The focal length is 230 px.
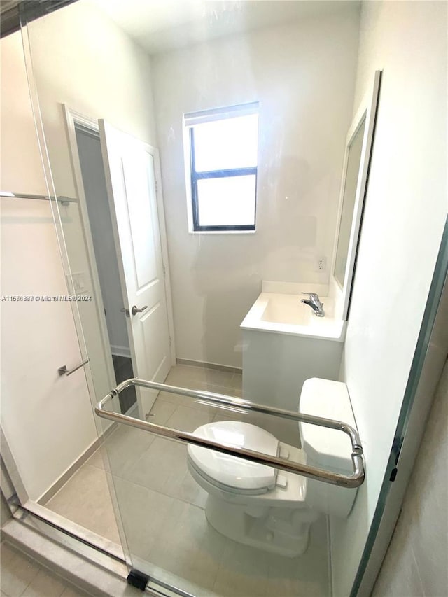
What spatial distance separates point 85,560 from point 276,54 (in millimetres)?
2761

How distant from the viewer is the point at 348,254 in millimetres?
1126

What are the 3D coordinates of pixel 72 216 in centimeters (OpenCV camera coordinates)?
(-83, -45, 126)

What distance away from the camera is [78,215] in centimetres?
129

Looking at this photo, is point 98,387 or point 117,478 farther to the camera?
point 98,387

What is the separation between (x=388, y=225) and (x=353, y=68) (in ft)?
4.16

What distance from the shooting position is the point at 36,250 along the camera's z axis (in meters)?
1.13

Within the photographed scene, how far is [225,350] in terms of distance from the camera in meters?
2.04

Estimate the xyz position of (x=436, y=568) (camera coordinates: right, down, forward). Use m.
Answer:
(0.34, 0.43, 0.37)

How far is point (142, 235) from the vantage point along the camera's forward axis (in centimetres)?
160

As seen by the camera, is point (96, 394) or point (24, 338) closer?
point (24, 338)

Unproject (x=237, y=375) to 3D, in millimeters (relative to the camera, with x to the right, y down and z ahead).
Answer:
(119, 674, 2020)

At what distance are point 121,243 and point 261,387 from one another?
1.21m

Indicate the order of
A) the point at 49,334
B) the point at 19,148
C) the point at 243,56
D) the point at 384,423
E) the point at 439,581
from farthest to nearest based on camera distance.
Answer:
the point at 243,56, the point at 49,334, the point at 19,148, the point at 384,423, the point at 439,581

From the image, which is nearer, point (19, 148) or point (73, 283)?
point (19, 148)

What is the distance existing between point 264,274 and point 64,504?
1.84 m

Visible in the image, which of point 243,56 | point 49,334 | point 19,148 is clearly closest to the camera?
point 19,148

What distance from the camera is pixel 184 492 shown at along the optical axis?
1224 mm

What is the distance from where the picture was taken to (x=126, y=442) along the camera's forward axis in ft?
4.41

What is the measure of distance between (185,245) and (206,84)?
1059 mm

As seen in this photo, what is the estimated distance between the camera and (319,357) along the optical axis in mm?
1246

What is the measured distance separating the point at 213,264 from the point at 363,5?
61.9 inches

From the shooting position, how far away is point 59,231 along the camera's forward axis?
121 cm
